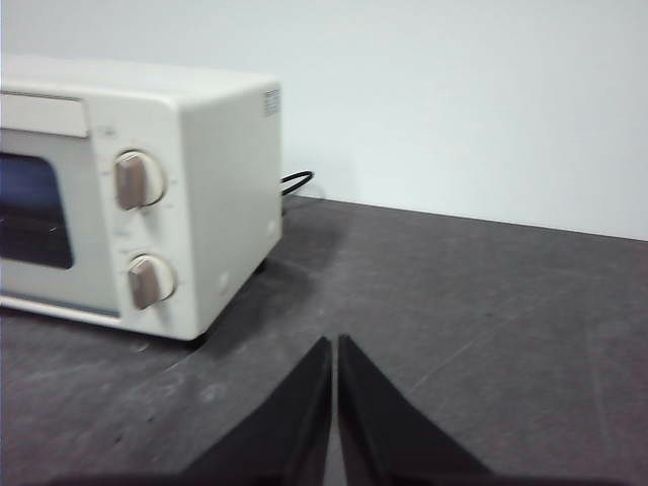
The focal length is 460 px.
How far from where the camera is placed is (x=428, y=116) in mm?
666

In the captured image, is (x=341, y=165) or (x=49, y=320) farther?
(x=341, y=165)

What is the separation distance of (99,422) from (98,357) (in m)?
0.070

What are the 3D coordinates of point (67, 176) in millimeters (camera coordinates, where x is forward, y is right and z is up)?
(314, -181, 44)

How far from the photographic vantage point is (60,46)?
2.404 feet

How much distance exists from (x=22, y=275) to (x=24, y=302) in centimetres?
2.4

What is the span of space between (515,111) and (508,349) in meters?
0.375

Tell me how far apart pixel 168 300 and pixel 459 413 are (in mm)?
228

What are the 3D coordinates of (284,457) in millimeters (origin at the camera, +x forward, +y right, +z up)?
(70, -7, -33)

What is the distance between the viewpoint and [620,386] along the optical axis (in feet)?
1.225

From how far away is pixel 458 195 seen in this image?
2.312 feet

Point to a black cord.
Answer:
(297, 180)

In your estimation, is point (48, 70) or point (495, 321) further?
point (495, 321)

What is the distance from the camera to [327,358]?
0.353ft

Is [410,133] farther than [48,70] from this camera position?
Yes

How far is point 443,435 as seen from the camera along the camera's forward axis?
0.076 m

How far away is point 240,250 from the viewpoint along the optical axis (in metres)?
0.405

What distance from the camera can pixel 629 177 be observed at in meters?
0.646
